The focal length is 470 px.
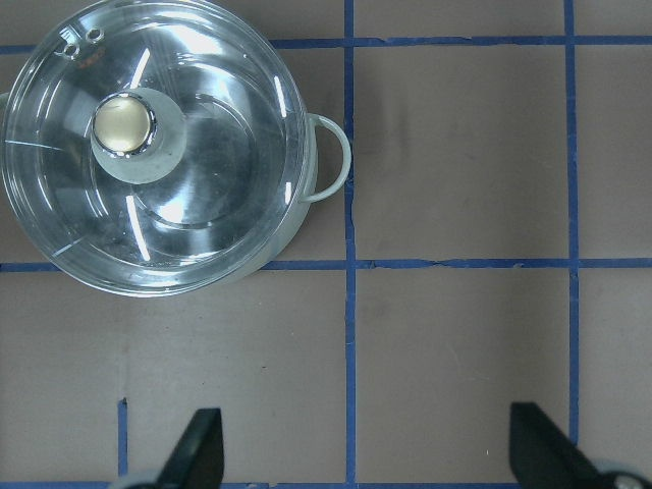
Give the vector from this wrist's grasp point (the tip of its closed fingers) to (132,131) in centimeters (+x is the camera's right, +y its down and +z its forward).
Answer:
(-13.9, -13.2, 14.7)

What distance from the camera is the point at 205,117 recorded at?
432mm

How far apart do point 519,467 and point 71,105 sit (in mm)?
418

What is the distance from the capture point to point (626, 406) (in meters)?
0.493

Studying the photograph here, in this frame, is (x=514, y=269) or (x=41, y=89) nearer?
(x=41, y=89)

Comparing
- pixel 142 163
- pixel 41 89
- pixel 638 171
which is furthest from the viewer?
pixel 638 171

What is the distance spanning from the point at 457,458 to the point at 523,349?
5.25 inches

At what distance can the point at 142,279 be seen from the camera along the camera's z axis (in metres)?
0.378

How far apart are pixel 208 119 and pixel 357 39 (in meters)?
0.185

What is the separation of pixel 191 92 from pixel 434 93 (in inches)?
9.70

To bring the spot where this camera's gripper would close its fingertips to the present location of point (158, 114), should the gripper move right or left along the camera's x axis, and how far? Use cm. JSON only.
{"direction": "left", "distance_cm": 12.7}

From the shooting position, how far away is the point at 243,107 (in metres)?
0.426

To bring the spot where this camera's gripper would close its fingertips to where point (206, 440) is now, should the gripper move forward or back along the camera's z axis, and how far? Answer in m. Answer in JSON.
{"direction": "back", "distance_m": 0.032}

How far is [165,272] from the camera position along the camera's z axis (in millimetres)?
380

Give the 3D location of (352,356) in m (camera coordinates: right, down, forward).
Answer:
(0.027, 0.116, 0.498)

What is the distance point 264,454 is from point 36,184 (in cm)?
33.9

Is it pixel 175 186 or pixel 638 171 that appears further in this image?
pixel 638 171

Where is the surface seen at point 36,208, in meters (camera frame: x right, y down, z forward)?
(-0.232, -0.030, 0.376)

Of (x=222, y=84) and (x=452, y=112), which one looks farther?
(x=452, y=112)

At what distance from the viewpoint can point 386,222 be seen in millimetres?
497

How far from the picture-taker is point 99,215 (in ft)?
1.328

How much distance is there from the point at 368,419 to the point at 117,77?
0.408 m

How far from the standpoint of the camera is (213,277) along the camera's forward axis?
370mm

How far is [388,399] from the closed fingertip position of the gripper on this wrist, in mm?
356

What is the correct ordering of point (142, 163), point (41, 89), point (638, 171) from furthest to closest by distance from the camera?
1. point (638, 171)
2. point (41, 89)
3. point (142, 163)

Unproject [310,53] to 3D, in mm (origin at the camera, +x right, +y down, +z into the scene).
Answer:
(-18, -203, 498)

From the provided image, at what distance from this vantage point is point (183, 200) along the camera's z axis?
0.429 metres
